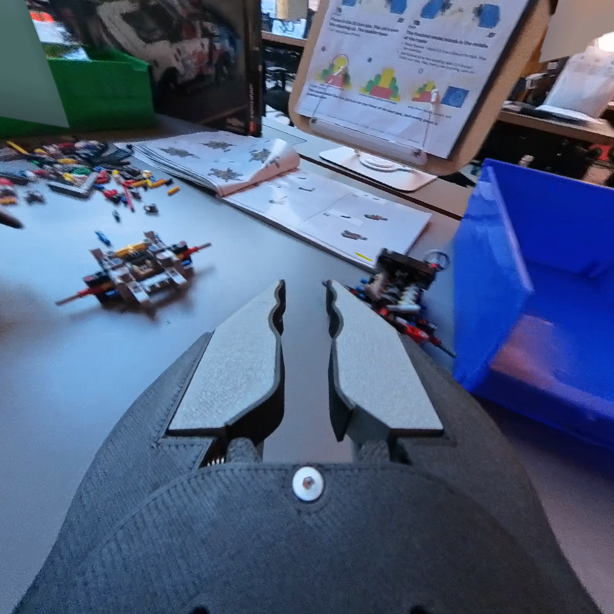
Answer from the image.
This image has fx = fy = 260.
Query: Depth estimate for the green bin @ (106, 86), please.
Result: 464 millimeters
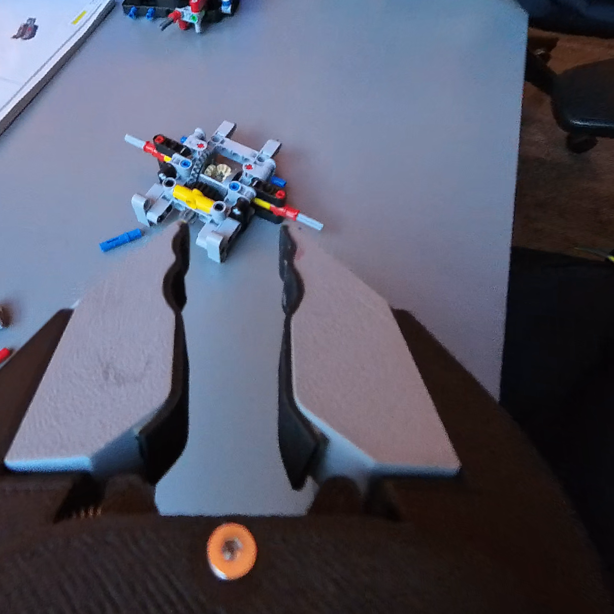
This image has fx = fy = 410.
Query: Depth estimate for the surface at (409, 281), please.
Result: 233 millimeters
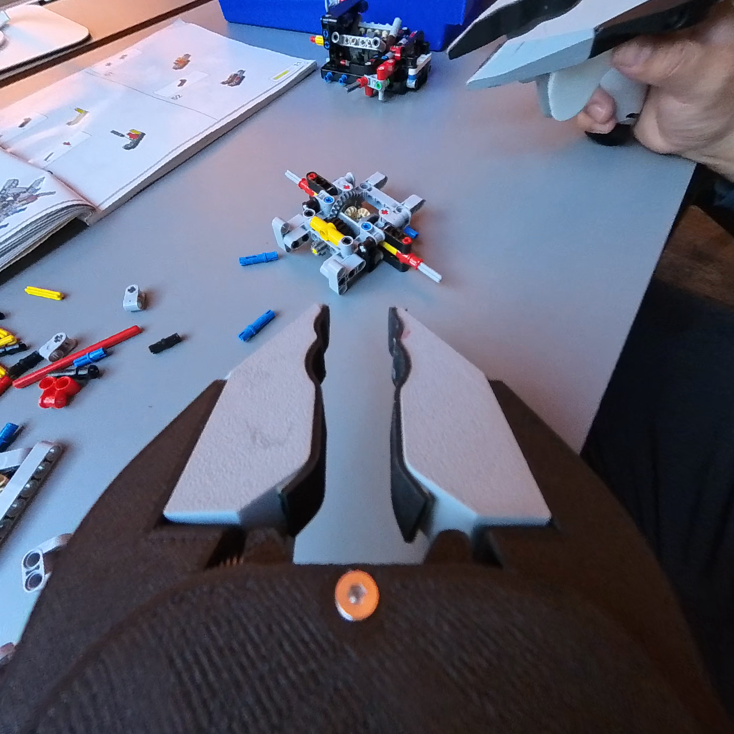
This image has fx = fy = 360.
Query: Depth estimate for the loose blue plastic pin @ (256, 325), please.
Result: 199 millimeters
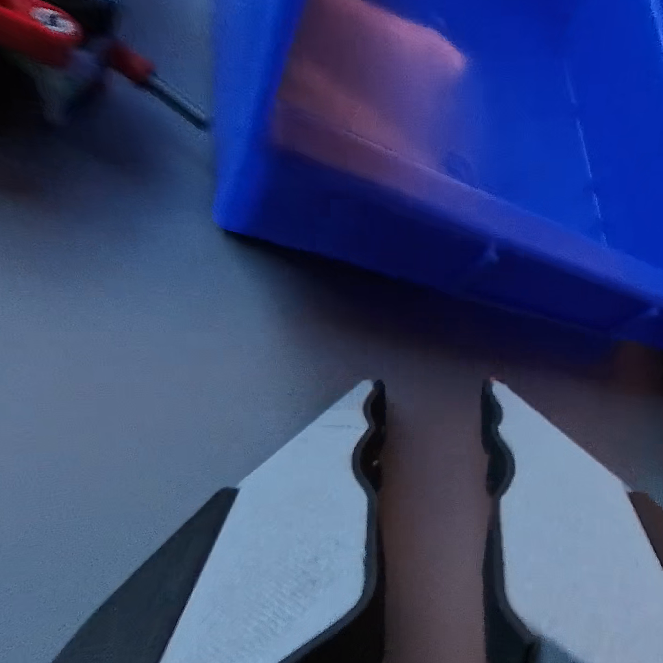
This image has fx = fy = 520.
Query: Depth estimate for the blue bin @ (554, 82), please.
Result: 292 millimeters
